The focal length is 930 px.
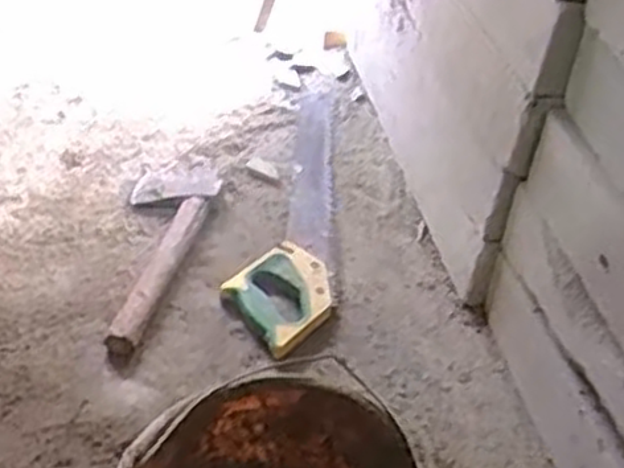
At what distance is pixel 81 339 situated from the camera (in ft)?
3.290

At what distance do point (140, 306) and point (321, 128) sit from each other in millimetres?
449

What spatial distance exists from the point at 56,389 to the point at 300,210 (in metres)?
0.397

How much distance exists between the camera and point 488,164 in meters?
1.009

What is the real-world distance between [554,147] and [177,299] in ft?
1.486

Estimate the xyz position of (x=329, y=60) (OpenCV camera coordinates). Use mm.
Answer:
(30, -296, 1567)

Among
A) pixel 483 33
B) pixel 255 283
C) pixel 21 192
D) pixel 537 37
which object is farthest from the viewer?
pixel 21 192

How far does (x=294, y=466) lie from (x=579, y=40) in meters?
0.457

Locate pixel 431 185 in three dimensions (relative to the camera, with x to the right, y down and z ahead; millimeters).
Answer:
(162, -66, 1255)

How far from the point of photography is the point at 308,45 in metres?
1.610

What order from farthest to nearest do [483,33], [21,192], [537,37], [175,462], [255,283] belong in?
[21,192]
[255,283]
[483,33]
[537,37]
[175,462]

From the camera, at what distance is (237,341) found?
1.034 m

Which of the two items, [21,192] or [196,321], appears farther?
[21,192]

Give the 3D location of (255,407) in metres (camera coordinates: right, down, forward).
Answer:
(-0.047, 0.144, 0.781)

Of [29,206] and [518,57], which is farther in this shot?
[29,206]

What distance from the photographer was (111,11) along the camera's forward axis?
1834mm

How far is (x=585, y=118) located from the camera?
85.5cm

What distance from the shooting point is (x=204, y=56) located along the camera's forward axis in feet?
5.295

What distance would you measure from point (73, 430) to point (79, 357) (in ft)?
0.298

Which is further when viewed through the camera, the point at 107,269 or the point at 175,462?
the point at 107,269

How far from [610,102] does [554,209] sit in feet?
0.429

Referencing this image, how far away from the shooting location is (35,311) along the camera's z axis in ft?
3.377

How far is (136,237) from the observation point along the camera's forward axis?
1139mm
